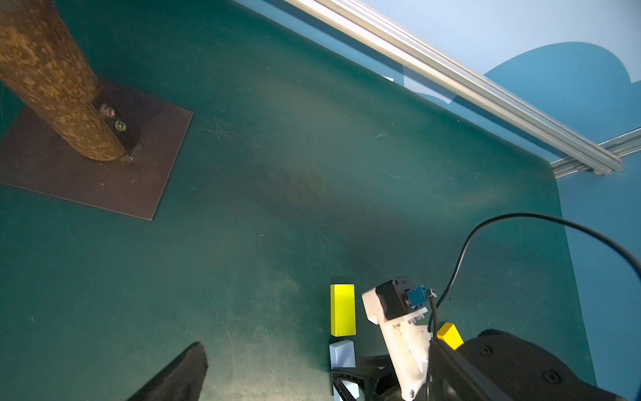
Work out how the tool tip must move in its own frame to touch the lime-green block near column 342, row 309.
33 mm right, 144 mm down and 139 mm forward
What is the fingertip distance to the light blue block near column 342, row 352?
211 mm
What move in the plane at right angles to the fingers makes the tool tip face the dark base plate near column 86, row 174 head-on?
240 mm left and 15 mm up
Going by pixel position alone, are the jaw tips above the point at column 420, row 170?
no
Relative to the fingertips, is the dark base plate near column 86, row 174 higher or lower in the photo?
higher
